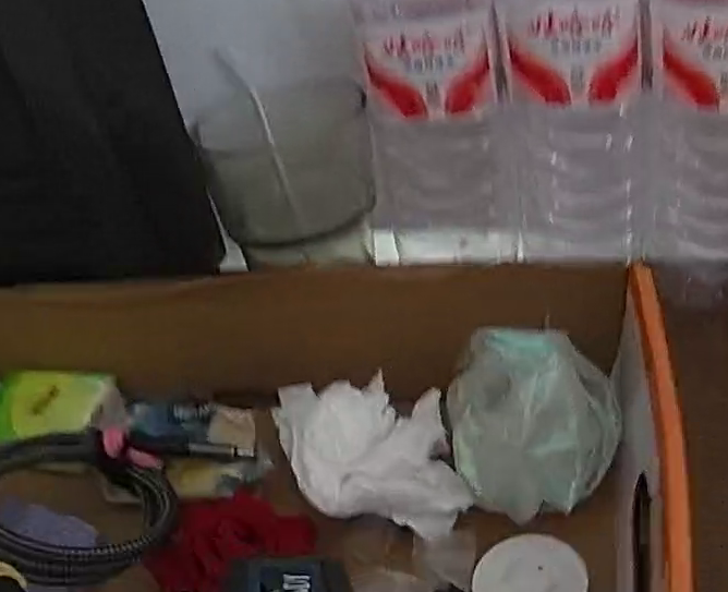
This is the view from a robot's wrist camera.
Find the orange-edged cardboard box and give the pixel. <664, 432>
Give me the depth of point <27, 36>. 12.0 inches
